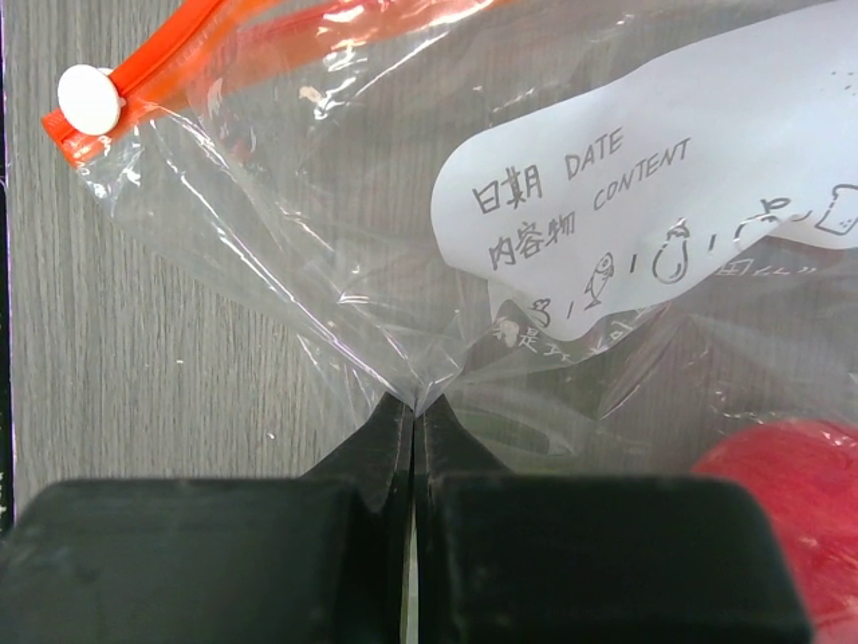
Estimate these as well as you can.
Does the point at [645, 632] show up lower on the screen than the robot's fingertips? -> Yes.
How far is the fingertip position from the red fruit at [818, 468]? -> I'd put it at 4.2in.
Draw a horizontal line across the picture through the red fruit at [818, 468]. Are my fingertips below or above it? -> The fingertips appear above the red fruit at [818, 468] in the picture.
